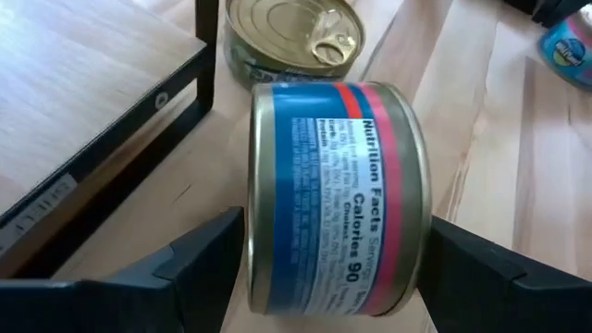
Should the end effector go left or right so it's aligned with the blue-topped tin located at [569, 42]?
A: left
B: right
B
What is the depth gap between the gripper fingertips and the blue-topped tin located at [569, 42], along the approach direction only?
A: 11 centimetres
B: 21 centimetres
B
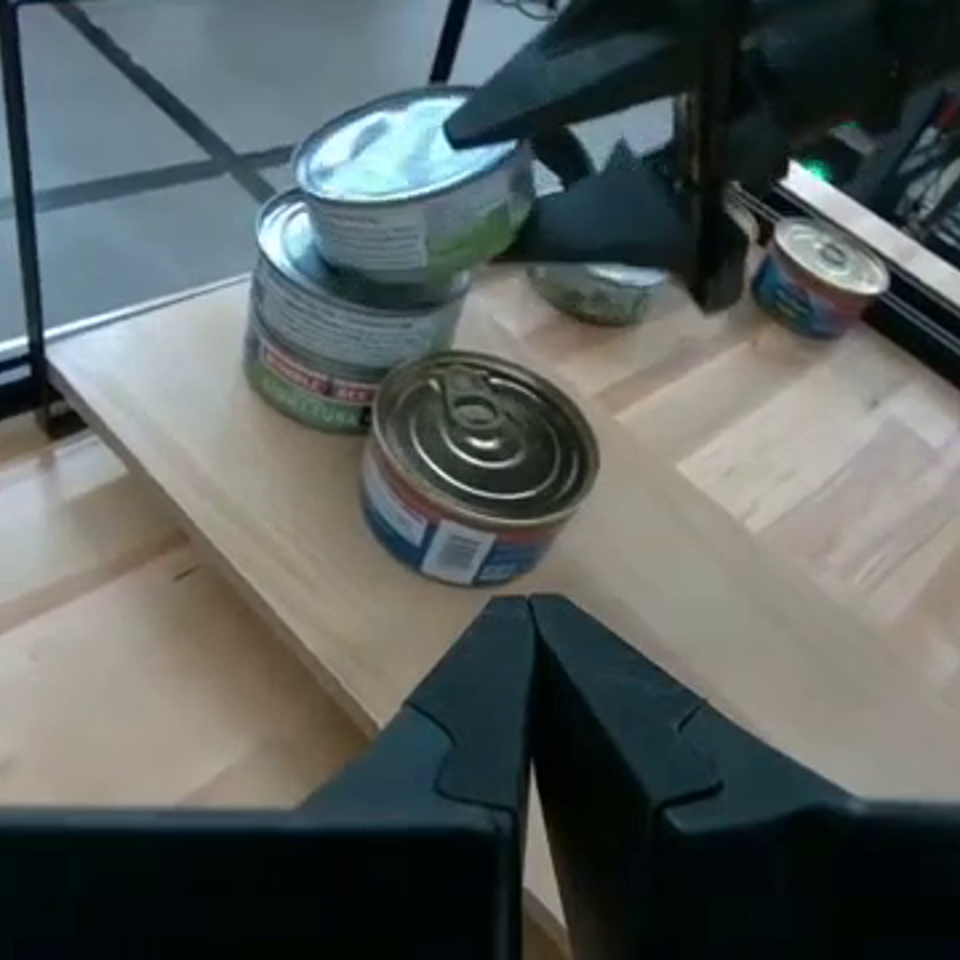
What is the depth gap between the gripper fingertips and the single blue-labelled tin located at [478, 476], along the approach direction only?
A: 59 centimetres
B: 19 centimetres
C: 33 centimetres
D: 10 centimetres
B
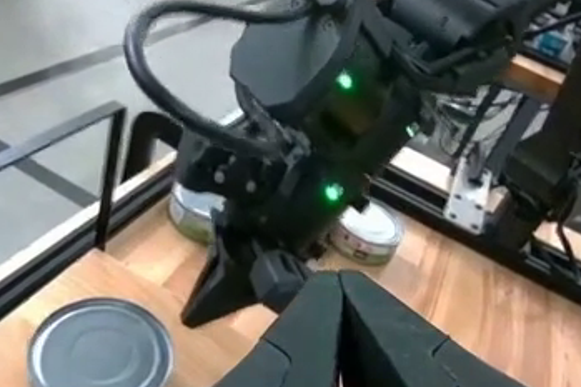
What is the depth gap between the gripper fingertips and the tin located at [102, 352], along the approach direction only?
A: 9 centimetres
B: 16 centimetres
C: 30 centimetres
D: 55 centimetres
B
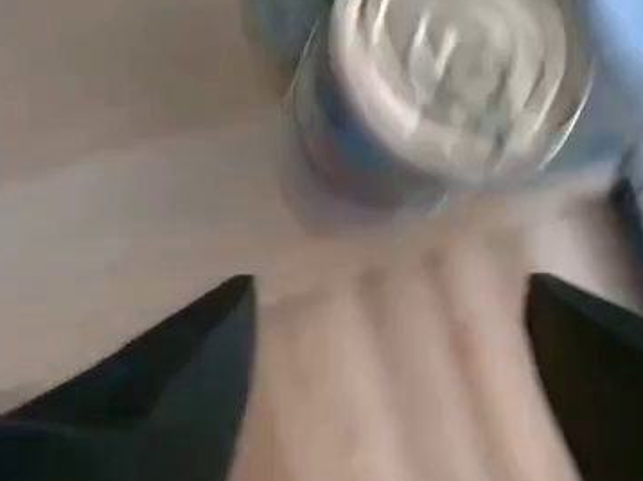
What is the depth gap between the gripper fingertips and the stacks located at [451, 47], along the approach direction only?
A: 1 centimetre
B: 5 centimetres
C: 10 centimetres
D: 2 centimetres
C
